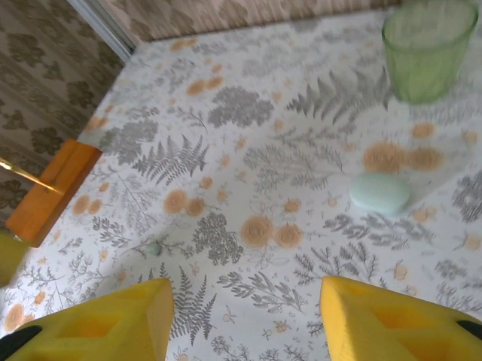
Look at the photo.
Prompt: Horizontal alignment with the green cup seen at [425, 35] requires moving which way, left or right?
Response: right

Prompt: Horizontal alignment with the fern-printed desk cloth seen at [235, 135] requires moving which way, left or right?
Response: left

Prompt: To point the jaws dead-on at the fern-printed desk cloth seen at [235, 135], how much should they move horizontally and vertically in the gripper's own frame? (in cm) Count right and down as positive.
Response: -1.0, 6.0

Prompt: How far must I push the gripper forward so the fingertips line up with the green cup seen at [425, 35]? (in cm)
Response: 29.9

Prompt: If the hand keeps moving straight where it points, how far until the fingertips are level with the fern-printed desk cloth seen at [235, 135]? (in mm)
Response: 376

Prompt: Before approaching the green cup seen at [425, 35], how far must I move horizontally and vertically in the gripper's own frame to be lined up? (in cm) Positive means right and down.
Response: 20.9, -8.1

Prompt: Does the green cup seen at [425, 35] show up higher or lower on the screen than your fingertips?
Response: higher

